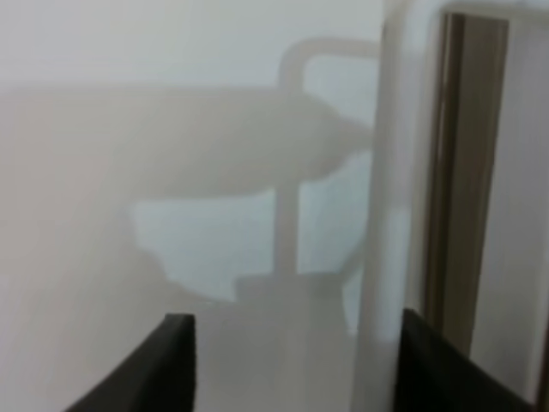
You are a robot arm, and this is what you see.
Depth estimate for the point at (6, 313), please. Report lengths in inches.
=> 5.9
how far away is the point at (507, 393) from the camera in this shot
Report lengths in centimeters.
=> 8.3
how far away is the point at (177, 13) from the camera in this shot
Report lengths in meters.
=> 0.145
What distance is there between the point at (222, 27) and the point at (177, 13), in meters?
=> 0.013
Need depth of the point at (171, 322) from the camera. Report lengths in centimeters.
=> 11.1
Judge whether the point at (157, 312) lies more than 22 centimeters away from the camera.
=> No
